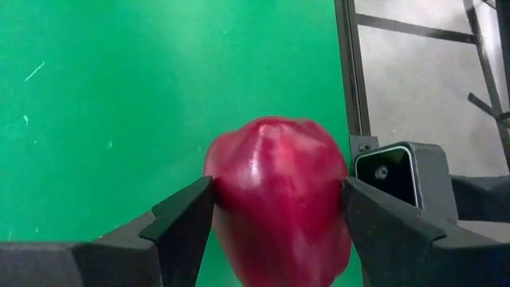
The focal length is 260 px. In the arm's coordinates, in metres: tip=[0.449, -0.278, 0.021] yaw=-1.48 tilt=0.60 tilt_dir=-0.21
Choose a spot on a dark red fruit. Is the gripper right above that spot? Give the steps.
Dark red fruit: at (278, 195)
Where the gripper would land: (280, 191)
Error right in the image ~ -0.006 m
Error up in the image ~ -0.001 m
Image right, in the arm's axes = (cos(yaw), sin(yaw)) = (cos(-1.48), sin(-1.48)) = (0.091, -0.996)
Image up, in the arm's axes = (-sin(yaw), cos(yaw)) = (0.996, 0.091)
Move = error right * image right + error up * image up = -0.006 * (0.091, -0.996) + (-0.001) * (0.996, 0.091) = (-0.002, 0.006) m
Target = tip + move = (0.449, -0.278) + (-0.002, 0.006) = (0.447, -0.272) m
Length of the move = sqrt((-0.002)**2 + 0.006**2) = 0.006 m
Lined up (within 0.02 m)? 0.006 < 0.02, so yes
